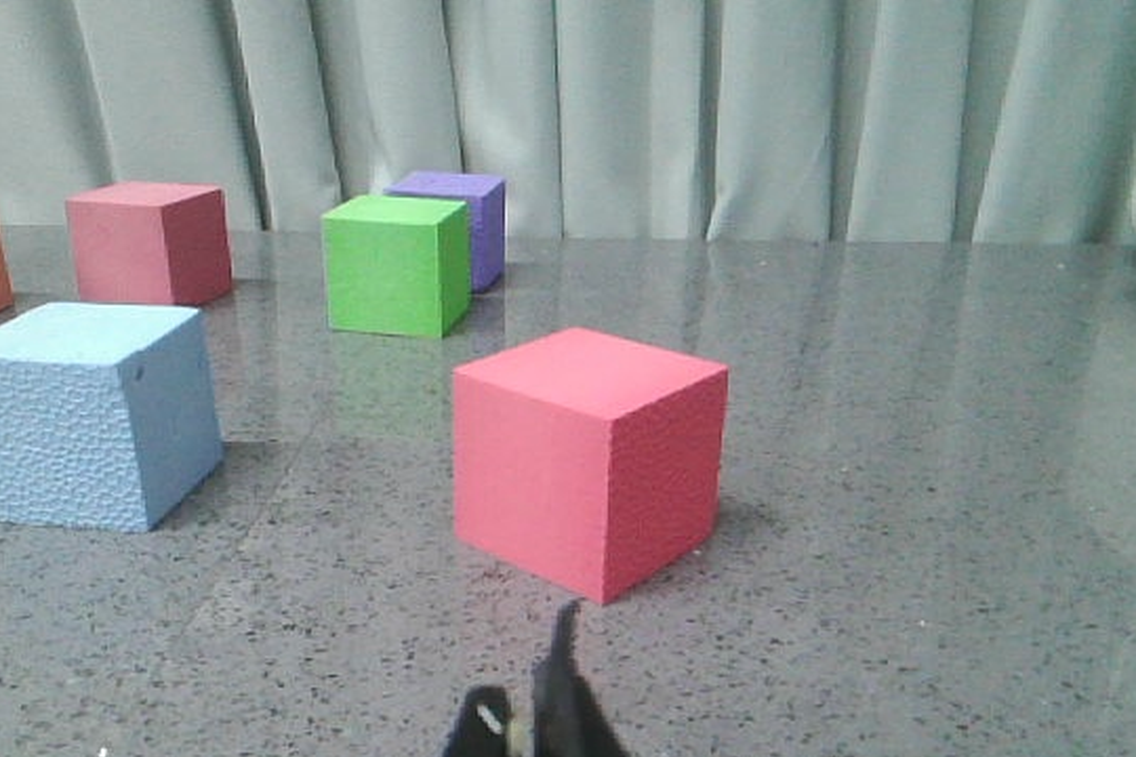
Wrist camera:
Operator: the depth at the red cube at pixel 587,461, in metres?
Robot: 0.289 m.
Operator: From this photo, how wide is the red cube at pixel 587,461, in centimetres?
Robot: roughly 8.5 cm
